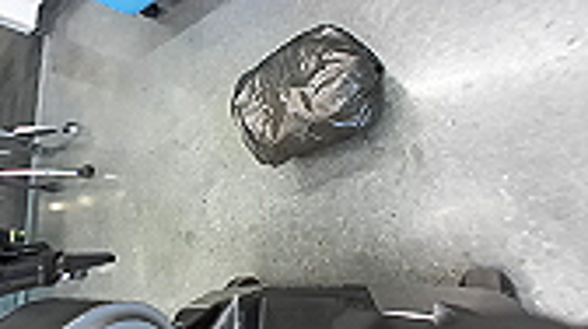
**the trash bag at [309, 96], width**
It's about 31.9 centimetres across.

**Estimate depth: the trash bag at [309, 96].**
Depth: 63.7 centimetres.

